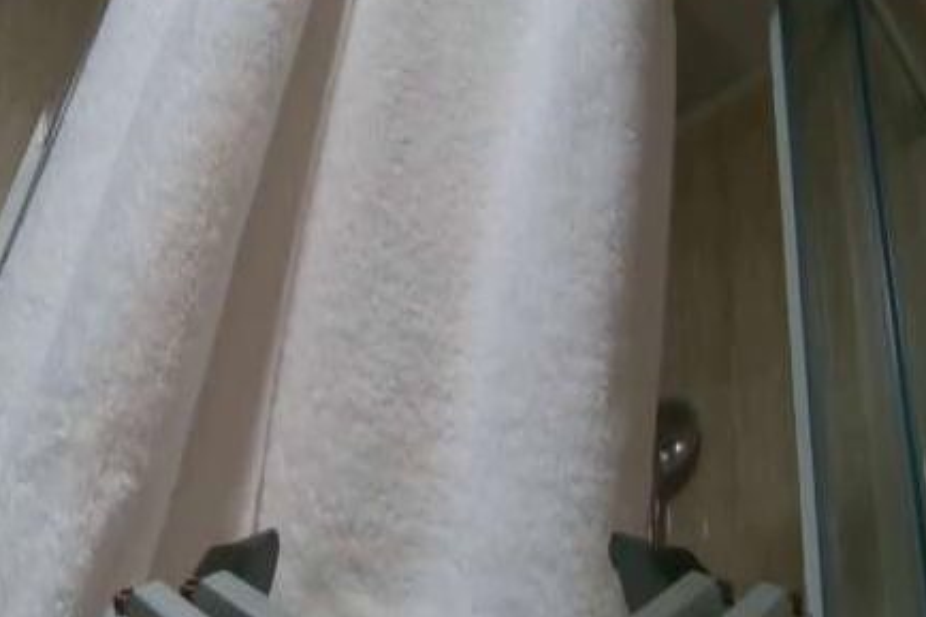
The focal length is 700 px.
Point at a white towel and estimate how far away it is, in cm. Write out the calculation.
Location: (363, 139)
Opposite edges: (21, 229), (647, 474)
Size in pixels = √((647 − 21)² + (474 − 229)²) = 672 px
Physical size ≈ 32.8 cm
Depth = focal length × physical size / size in pixels = 700 × 32.8 / 672 = 34.2 cm
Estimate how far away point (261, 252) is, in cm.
31.7
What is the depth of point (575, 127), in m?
0.33
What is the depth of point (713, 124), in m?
1.13
